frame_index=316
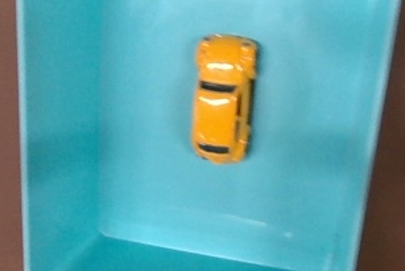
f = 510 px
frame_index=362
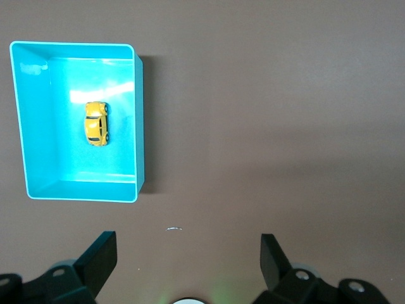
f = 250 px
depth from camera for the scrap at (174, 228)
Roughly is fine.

Roughly 65 cm.

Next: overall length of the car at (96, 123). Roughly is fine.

My estimate is 10 cm.

